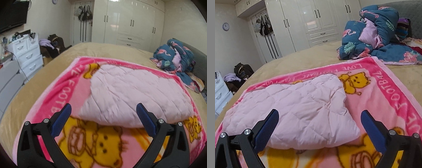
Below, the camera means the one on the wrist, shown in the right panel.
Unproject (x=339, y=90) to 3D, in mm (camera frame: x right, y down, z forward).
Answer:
(67, 22, 313)

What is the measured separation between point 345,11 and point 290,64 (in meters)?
2.124

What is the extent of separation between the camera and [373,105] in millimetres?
311

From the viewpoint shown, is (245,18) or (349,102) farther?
(245,18)

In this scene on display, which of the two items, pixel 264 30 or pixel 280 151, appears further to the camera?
pixel 264 30

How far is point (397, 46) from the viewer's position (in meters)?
0.583

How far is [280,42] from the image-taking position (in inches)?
91.99

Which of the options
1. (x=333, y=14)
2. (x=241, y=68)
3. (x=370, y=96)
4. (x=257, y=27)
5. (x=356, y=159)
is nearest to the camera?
(x=356, y=159)

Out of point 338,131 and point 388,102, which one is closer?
point 338,131

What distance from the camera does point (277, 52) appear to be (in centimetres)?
303.0

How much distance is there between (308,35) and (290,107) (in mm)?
2413

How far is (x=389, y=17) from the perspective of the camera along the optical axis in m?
0.559

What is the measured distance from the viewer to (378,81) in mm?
408

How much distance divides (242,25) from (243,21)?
0.210m

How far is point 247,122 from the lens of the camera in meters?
0.258

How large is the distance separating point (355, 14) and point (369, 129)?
9.355 feet

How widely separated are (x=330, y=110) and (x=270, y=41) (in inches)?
132.13

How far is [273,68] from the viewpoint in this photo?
1138 millimetres

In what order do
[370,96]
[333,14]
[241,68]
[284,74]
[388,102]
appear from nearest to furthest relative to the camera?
[388,102] → [370,96] → [284,74] → [241,68] → [333,14]

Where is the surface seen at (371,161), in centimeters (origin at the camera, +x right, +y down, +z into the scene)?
(12.8, 18.8, 16.4)

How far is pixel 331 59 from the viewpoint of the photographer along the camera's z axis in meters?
0.861

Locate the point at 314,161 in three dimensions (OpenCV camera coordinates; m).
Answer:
(-0.011, 0.207, 0.211)

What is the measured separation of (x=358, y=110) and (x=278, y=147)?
27.9 cm
